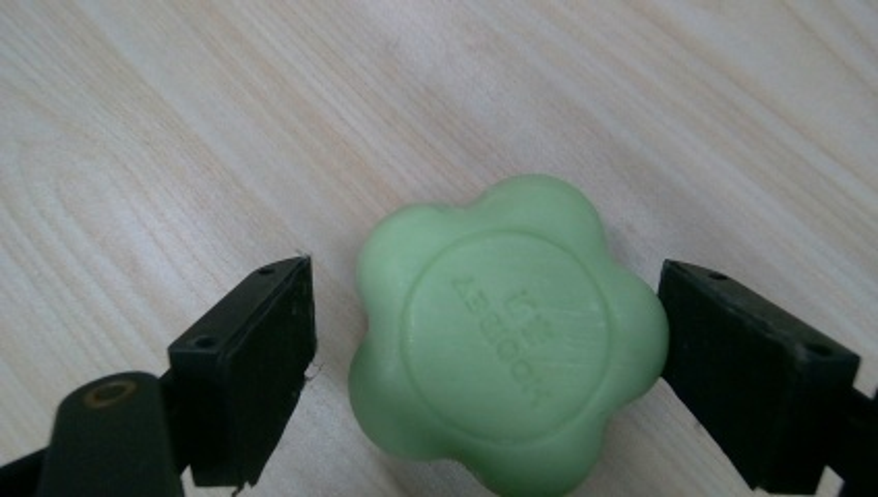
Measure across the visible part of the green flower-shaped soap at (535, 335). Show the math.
Physical span ≈ 5.8 cm
Edge pixels: (367, 335), (665, 335)
Span in pixels = 665 - 367 = 298 px
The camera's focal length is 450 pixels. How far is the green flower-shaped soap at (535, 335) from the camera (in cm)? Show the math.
Depth = focal length * physical span / span in pixels = 450 * 5.8 / 298 = 8.8 cm
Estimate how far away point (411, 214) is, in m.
0.090
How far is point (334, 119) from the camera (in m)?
0.124
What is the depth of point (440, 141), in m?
0.123
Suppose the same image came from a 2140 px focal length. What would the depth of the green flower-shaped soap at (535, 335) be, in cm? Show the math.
Depth = focal length * physical span / span in pixels = 2140 * 5.8 / 298 = 41.7 cm
